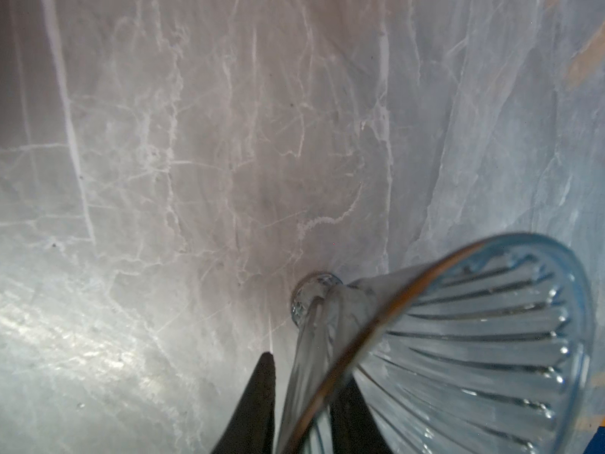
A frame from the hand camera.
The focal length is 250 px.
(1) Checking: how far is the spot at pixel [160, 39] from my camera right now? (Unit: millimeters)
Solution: 90
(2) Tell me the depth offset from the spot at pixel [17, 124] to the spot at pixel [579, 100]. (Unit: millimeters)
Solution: 108
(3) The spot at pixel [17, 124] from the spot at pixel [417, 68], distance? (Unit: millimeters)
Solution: 167
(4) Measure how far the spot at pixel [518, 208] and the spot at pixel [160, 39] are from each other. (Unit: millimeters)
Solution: 240
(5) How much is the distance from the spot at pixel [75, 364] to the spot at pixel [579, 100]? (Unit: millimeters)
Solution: 345
